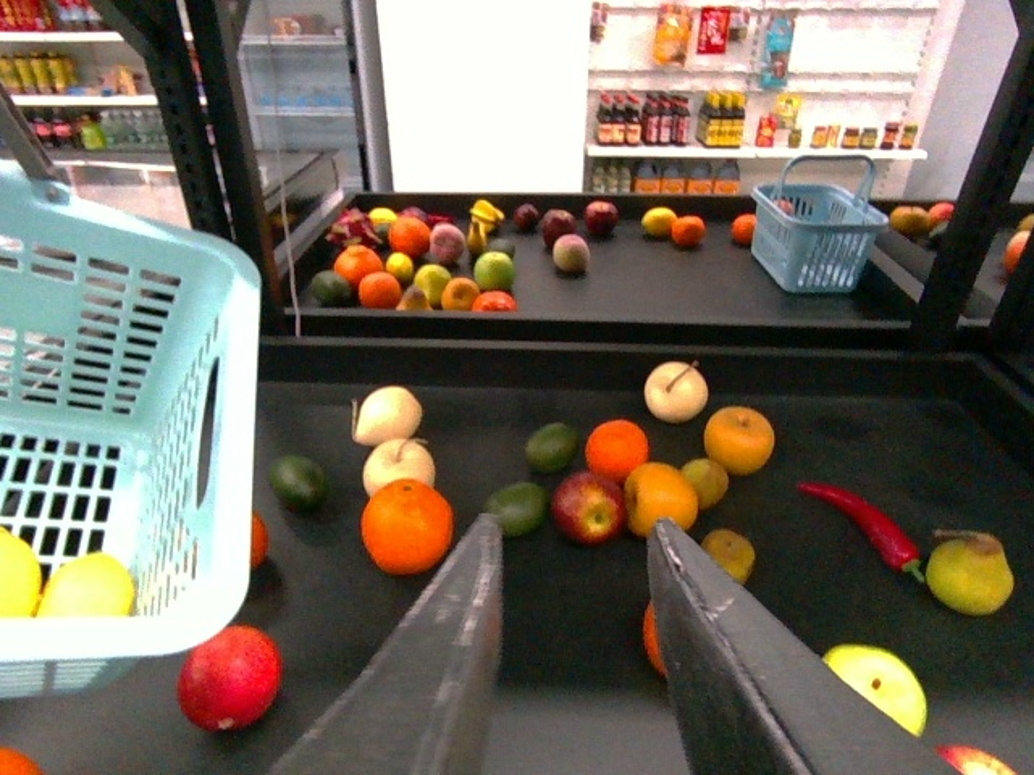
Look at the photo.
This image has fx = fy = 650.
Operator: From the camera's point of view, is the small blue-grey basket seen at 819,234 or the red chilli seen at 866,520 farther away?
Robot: the small blue-grey basket
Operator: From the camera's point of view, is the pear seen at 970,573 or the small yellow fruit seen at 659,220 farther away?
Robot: the small yellow fruit
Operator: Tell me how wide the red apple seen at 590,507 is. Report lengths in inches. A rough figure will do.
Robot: approximately 3 inches
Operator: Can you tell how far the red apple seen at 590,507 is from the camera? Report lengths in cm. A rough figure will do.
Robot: approximately 70 centimetres
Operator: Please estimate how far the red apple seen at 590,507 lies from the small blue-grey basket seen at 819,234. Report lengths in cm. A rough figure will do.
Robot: approximately 89 centimetres
